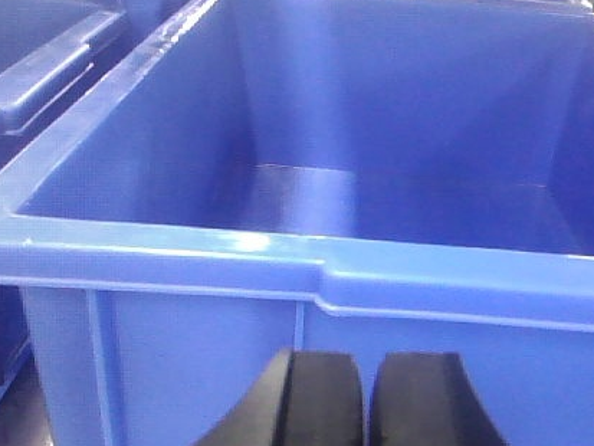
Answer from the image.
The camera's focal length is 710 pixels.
Input: Find the real distance, not the image one, between point <199, 271> and point <489, 12>. A rough figure will do.
Output: 19 inches.
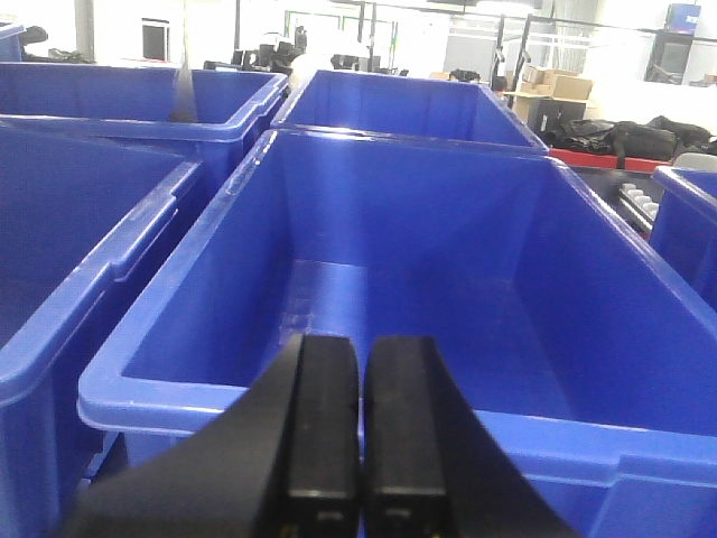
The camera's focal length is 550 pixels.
Input: Find the real distance, not the image one, between point <39, 407> and point <474, 283>. A rough figure will do.
Output: 21 inches.
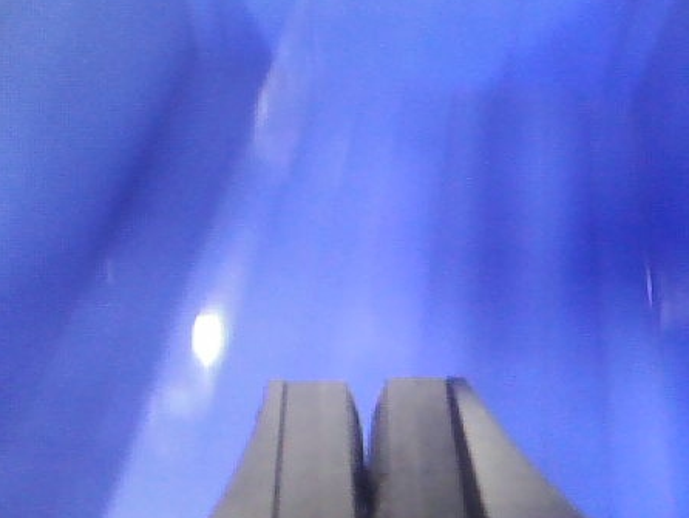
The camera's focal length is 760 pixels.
Input: Find the real distance, not the image one, between point <210, 282> and point <499, 246>. A rough figure will do.
Output: 6 inches.
